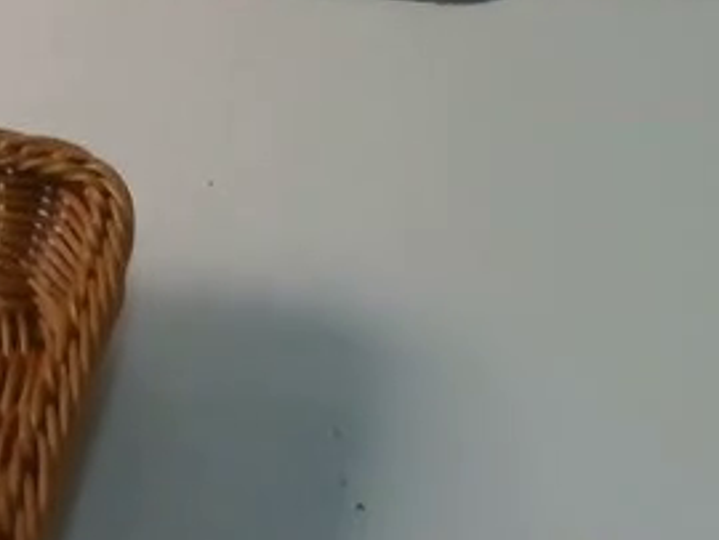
sensor-to-point at column 222, row 421 distance: 55.0 centimeters
the point at column 97, row 22 z distance from camera: 69.1 centimeters
the point at column 320, row 299 distance from lens: 58.6 centimeters
the point at column 363, row 504 distance from lens: 52.5 centimeters
sensor-to-point at column 304, row 144 distance: 64.0 centimeters
the point at column 347, row 113 distance from lens: 65.2 centimeters
distance camera to the point at column 403, row 403: 55.3 centimeters
